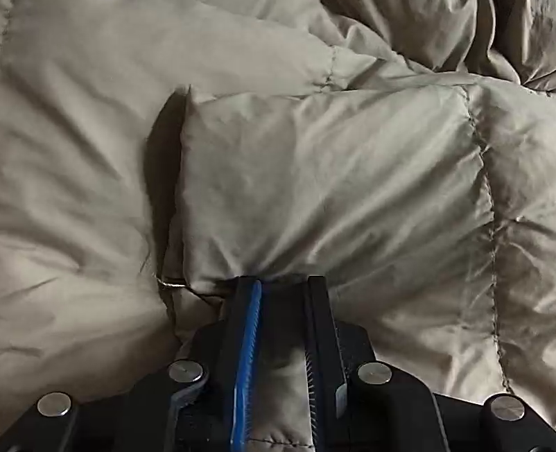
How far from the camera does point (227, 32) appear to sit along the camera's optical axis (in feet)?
0.35

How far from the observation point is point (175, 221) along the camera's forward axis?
10.4 cm

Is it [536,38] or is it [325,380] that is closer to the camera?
[325,380]

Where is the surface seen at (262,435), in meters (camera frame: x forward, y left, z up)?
(0.094, 0.004, -0.050)

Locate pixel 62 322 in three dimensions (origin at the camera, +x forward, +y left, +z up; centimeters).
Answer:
(9.2, 5.1, -2.4)

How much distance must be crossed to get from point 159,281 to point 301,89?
64 millimetres

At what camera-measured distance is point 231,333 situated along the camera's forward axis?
0.09 m

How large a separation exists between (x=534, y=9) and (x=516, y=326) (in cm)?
13.0

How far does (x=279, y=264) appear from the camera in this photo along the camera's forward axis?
0.11 meters

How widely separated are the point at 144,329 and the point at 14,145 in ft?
0.18

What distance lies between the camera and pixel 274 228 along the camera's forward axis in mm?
107

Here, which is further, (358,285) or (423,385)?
(358,285)

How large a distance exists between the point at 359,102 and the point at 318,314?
0.195 ft

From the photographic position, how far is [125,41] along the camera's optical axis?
9.8cm

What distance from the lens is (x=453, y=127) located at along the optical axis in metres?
0.12

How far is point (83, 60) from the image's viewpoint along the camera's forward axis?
3.74 inches

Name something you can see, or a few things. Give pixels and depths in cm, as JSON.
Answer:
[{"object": "beige puffer jacket", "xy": [85, 137], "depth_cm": 9.5}]
